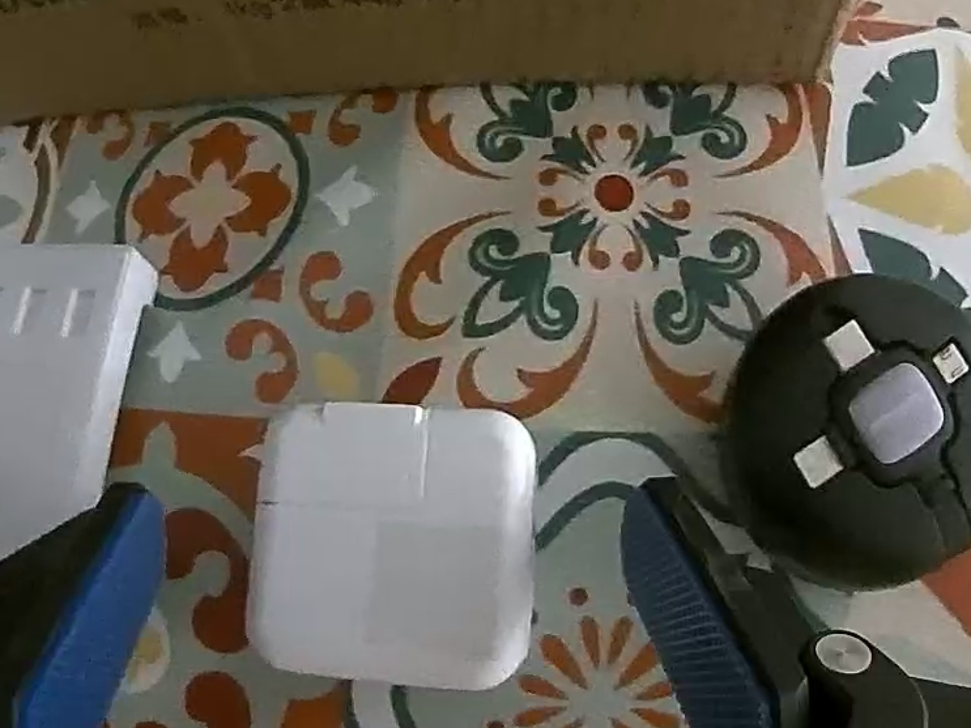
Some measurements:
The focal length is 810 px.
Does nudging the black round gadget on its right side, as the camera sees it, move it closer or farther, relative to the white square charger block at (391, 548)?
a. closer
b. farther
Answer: a. closer
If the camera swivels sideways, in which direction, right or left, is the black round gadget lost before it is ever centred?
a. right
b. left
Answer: b. left
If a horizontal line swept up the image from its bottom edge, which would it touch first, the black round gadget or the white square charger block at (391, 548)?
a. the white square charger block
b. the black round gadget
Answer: a. the white square charger block
